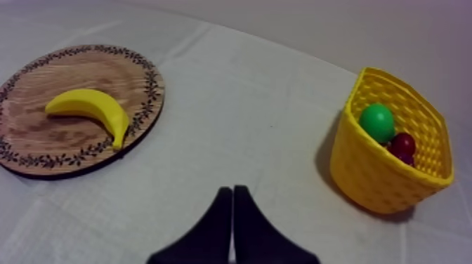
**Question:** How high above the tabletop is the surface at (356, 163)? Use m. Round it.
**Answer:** It's 0.06 m up.

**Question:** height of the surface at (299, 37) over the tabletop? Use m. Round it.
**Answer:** Its height is 0.03 m.

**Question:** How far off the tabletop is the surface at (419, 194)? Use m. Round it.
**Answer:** It's 0.07 m up.

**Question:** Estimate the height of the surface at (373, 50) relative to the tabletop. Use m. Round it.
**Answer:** It's 0.07 m up.

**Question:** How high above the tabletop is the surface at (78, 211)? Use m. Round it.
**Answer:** It's 0.00 m up.

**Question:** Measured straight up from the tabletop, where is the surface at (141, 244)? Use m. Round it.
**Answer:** Its height is 0.00 m.

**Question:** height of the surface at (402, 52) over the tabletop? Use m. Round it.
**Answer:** It's 0.10 m up.

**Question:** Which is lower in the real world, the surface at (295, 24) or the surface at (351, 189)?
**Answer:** It's the surface at (351, 189).

